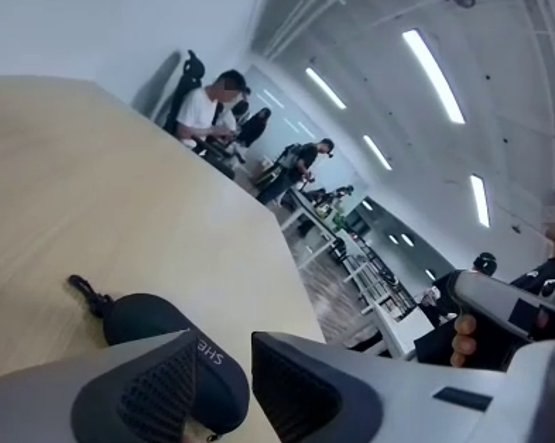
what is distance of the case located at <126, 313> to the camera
The z-distance from the camera to the case located at <126, 313> is 136 mm.
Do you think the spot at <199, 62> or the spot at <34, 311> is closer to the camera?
Between the spot at <199, 62> and the spot at <34, 311>, the lens is nearest to the spot at <34, 311>.
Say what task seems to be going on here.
The gripper seems to be reaching for the dark case on the table, perhaps to pick it up.
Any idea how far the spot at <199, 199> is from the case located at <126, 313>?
A string stretched from the spot at <199, 199> to the case located at <126, 313> would measure 428 mm.
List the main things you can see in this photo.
A light wooden table, a dark rounded case with a cord loop, gripper jaws, several people, white-framed tables and ceiling lights are in view.
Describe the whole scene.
A tilted wide-angle view shows a large white room with long ceiling lights and a pale wooden table in the foreground. A grey gripper with dark textured pads is open near a dark rounded case on the table. In the background, several people sit or stand near white-framed tables covered with assorted items.
